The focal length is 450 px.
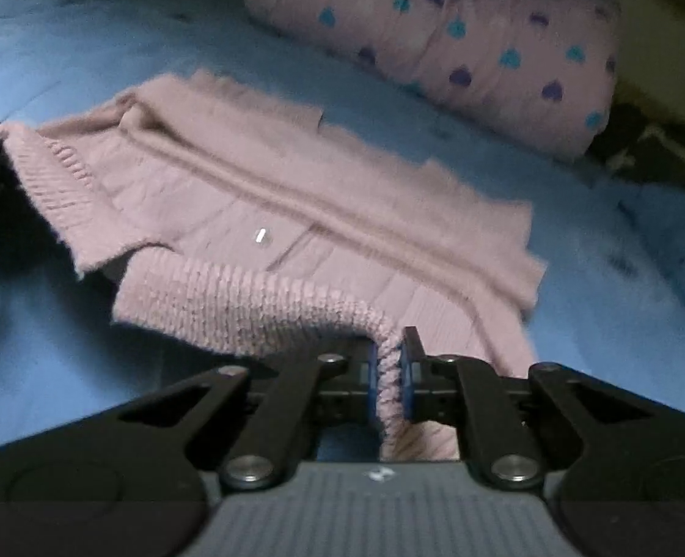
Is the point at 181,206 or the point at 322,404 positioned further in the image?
the point at 181,206

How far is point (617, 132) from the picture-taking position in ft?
3.637

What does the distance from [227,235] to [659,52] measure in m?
1.503

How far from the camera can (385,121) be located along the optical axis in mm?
669

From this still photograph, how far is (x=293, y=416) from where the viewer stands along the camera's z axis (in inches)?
3.02

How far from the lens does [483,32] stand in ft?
2.465

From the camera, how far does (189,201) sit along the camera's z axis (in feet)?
1.049

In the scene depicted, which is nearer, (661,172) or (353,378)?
(353,378)

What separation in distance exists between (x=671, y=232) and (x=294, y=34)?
2.892 feet

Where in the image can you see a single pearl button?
(262, 235)

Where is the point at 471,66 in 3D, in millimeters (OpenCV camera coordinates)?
(242, -401, 775)

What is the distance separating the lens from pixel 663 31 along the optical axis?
1027 mm

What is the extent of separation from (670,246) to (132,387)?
0.791 meters

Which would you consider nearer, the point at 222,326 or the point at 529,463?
the point at 529,463

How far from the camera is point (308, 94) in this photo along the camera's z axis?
0.643 meters

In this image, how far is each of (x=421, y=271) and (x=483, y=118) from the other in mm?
622

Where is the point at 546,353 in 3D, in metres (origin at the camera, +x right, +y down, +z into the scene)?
(0.155, 0.061, 0.323)

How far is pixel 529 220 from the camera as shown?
0.458m
